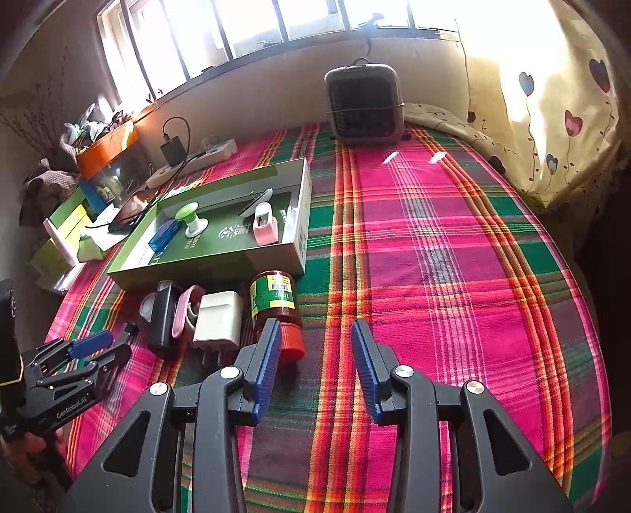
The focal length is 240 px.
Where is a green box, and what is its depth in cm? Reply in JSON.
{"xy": [226, 253], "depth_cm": 17.8}
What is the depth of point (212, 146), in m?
0.494
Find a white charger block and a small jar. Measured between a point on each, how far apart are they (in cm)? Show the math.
White charger block: at (217, 328), depth ≈ 15.3 cm
Small jar: at (272, 289), depth ≈ 15.0 cm
Offset in the image plane ≈ 4.9 cm
Depth offset = 15.3 - 15.0 = 0.3 cm
Distance = √(offset in the image plane² + depth offset²) = √(4.9² + 0.3²) = 4.9 cm
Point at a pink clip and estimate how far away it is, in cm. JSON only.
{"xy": [266, 227], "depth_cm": 21.3}
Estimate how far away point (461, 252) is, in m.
0.171
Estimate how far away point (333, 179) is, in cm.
28.9
